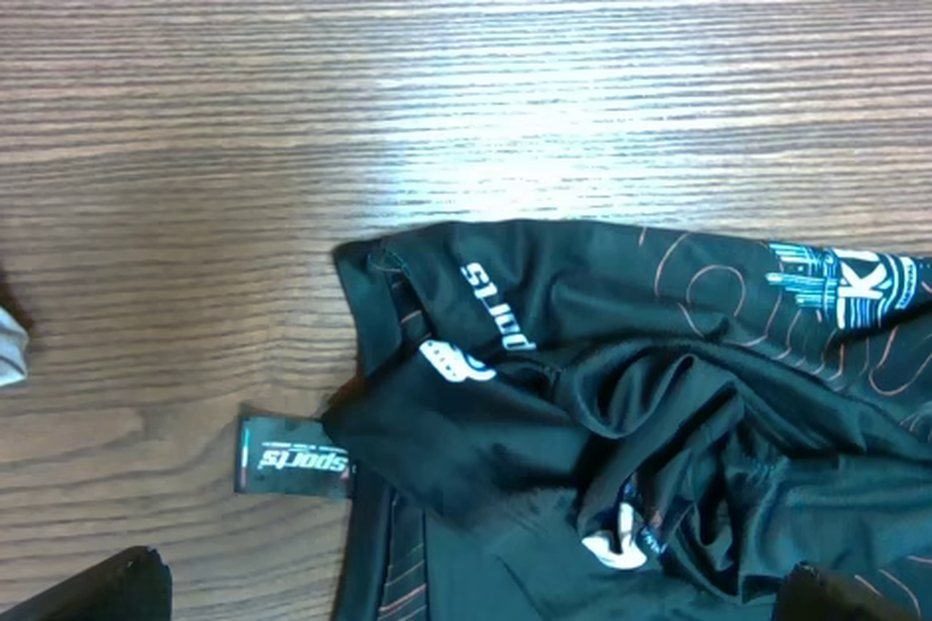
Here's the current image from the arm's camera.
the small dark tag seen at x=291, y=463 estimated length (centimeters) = 4.2
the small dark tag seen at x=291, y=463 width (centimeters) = 2.9
